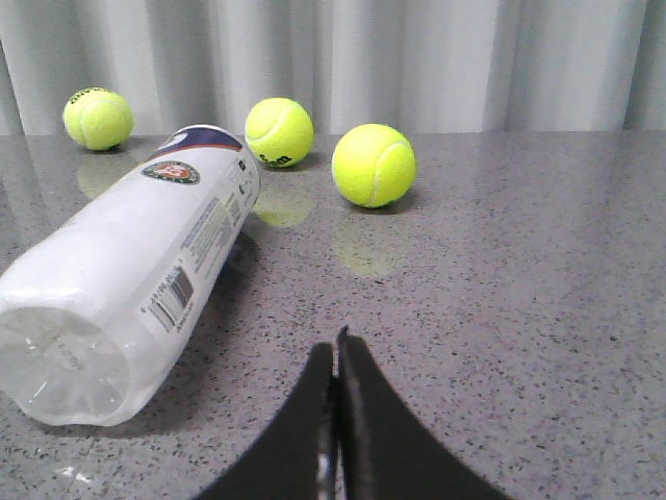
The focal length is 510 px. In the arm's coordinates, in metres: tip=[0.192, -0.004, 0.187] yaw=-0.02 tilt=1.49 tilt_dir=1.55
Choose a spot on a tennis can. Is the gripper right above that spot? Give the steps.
Tennis can: at (134, 271)
Where the gripper would land: below the image
Gap right in the image ≈ -0.080 m
Gap up in the image ≈ 0.083 m
Image right, in the arm's axes = (cos(yaw), sin(yaw)) = (cos(-0.02), sin(-0.02)) = (1.000, -0.020)
Image up, in the arm's axes = (-sin(yaw), cos(yaw)) = (0.020, 1.000)
Move = gap right × image right + gap up × image up = -0.080 × (1.000, -0.020) + 0.083 × (0.020, 1.000) = (-0.078, 0.085) m
Goal = tip + move = (0.192, -0.004) + (-0.078, 0.085) = (0.114, 0.081) m
Distance to move = √((-0.078)² + 0.085²) = 0.115 m
Lined up (within 0.02 m)? 0.115 ≥ 0.02, so no
